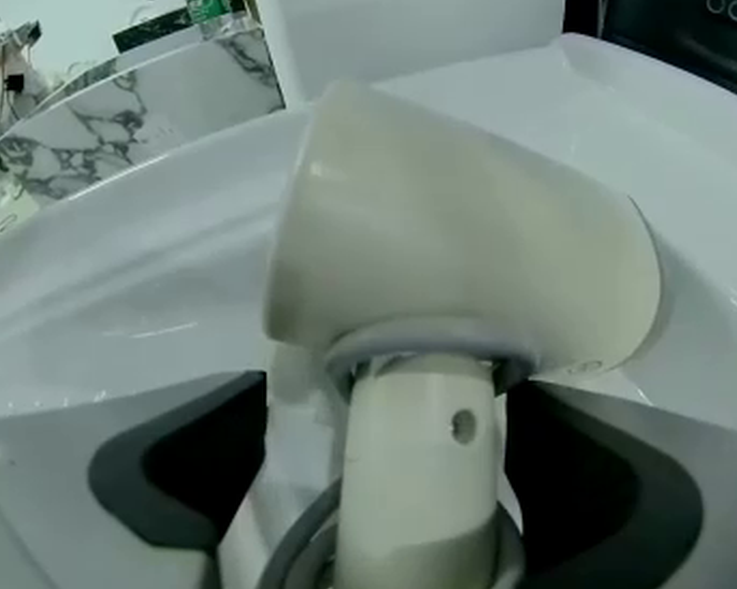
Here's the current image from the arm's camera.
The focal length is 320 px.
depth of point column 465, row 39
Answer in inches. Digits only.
7.0
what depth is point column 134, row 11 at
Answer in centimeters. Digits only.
137.0
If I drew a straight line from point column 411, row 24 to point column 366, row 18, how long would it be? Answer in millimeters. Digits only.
32
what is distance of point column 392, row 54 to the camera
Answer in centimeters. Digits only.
17.4
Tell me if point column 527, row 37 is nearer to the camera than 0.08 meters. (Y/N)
N
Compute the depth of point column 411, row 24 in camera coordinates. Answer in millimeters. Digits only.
162
